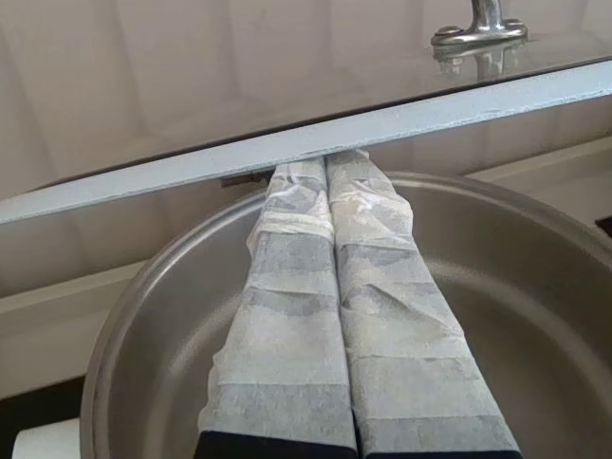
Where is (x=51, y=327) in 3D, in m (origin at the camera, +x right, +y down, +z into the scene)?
(-0.203, 0.078, 0.483)

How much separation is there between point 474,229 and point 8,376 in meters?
0.352

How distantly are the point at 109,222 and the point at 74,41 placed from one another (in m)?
0.143

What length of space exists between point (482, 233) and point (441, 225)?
0.026 metres

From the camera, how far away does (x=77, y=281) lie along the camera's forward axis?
0.490 m

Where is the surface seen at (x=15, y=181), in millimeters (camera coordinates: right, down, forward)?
(-213, -35, 440)

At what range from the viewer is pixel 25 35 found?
38.0 cm

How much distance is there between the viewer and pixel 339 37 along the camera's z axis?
1.456 ft

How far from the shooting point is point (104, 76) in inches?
16.33

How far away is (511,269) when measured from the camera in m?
0.397

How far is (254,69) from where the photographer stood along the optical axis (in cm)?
44.2

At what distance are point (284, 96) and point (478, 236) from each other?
0.175 metres

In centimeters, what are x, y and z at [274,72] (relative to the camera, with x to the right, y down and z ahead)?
(-2.3, -11.5, 44.7)

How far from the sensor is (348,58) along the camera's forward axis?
456 millimetres

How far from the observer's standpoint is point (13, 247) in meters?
0.467

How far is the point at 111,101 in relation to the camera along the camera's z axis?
0.427 metres

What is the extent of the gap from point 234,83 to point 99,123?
102 mm

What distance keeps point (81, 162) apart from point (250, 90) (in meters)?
0.135
